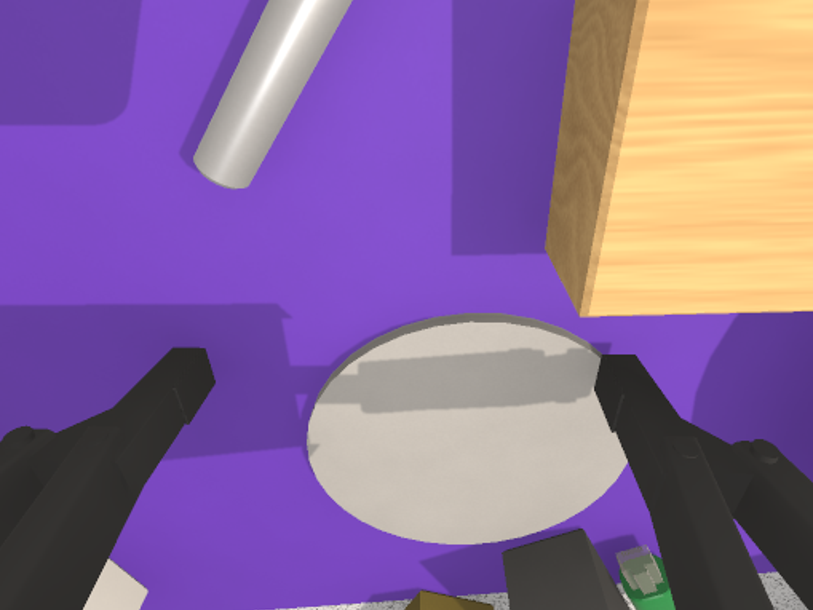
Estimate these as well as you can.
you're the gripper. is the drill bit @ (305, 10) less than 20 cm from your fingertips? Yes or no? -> yes
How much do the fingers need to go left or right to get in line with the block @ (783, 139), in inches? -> right 2.3 in
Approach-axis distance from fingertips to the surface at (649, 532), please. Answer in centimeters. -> about 0.9 cm
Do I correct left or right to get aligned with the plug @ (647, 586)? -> right
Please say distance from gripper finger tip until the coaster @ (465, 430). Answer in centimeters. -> about 2.9 cm
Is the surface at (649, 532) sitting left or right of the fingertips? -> right
